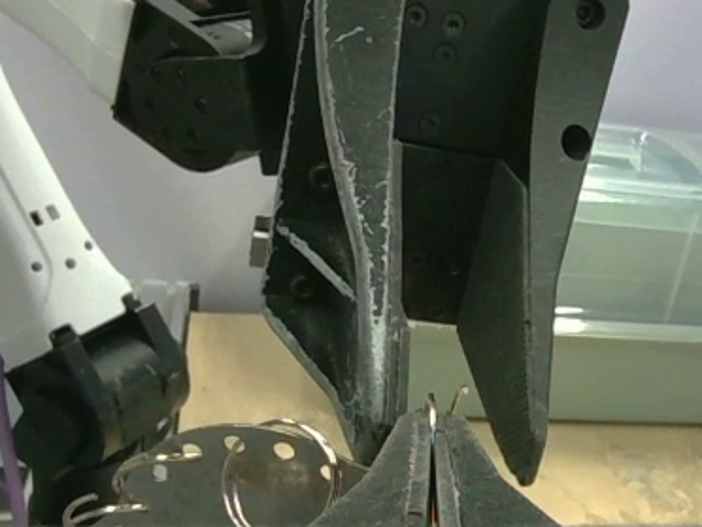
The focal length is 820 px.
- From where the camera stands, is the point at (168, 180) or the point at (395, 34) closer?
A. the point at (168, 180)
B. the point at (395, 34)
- B
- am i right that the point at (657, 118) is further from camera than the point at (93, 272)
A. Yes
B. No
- A
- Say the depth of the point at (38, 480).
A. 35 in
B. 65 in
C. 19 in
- C
